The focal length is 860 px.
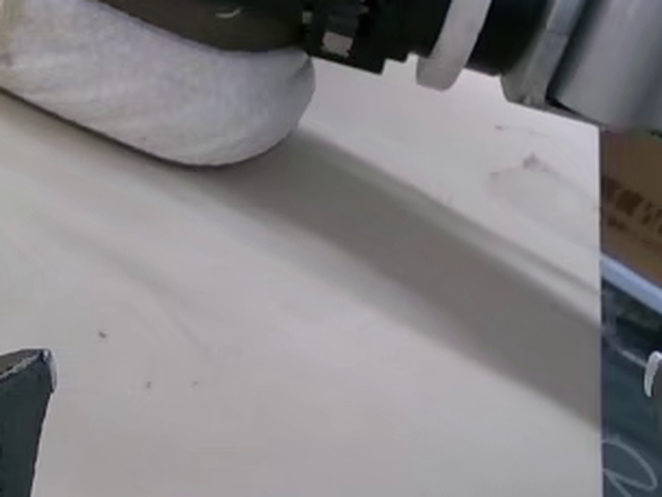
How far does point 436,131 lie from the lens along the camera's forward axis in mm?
399

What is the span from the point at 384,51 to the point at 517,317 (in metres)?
0.101

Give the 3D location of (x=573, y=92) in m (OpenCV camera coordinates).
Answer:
(0.081, -0.052, 0.298)

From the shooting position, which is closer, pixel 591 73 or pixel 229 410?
pixel 229 410

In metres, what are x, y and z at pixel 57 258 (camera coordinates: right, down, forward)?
(-0.071, 0.002, 0.221)

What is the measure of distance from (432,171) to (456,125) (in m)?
0.060

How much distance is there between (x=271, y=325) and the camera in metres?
0.239

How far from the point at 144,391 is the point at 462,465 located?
8.9 centimetres

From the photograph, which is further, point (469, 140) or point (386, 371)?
point (469, 140)

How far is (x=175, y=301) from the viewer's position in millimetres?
229

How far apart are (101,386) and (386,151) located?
0.194 m

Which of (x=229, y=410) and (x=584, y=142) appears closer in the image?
(x=229, y=410)

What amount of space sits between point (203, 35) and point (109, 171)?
50 mm

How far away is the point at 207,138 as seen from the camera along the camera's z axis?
0.909ft

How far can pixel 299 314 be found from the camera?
24.9cm

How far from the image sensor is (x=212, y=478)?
0.188 m

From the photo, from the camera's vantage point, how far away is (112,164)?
263 mm

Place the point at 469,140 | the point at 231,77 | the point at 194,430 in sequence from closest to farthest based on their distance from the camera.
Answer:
the point at 194,430, the point at 231,77, the point at 469,140

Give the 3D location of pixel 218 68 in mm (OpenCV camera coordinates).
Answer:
(-35, -55, 270)

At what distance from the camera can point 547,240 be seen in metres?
0.363

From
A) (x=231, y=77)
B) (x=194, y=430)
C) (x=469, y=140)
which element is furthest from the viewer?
(x=469, y=140)

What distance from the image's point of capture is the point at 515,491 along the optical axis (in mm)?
233

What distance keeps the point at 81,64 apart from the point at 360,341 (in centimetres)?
11.8
